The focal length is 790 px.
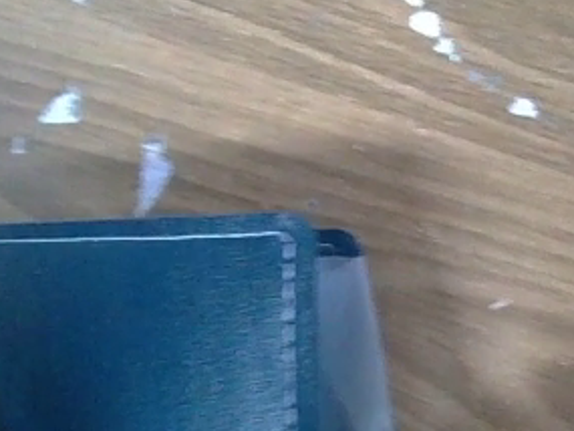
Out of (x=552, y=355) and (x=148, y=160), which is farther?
(x=148, y=160)

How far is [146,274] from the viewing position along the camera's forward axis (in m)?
0.128

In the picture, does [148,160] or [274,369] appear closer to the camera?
[274,369]

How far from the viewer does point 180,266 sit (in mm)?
124

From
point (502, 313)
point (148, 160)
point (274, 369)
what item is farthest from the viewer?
point (148, 160)

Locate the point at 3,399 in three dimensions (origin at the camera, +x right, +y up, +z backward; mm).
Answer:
(-50, -33, -145)

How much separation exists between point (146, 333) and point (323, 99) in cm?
5.4

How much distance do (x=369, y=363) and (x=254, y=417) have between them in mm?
27

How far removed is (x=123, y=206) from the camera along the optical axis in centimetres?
16.1

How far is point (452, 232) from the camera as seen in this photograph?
0.138 metres

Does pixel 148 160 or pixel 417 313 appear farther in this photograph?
pixel 148 160

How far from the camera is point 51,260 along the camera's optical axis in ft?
0.459

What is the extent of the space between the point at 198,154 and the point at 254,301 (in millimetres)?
49

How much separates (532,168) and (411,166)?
0.84 inches

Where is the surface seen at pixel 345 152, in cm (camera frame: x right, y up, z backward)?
(1.1, 1.1, -14.6)

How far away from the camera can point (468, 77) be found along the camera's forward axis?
13.9 centimetres

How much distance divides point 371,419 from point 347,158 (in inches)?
1.88

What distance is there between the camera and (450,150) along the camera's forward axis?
14.0cm

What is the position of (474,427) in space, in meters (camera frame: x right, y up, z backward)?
(0.033, -0.037, -0.134)

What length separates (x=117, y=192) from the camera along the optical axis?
0.530 ft

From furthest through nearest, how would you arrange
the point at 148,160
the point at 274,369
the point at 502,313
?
the point at 148,160, the point at 502,313, the point at 274,369

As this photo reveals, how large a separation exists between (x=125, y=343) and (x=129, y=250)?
0.049 ft

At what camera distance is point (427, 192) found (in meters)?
0.140
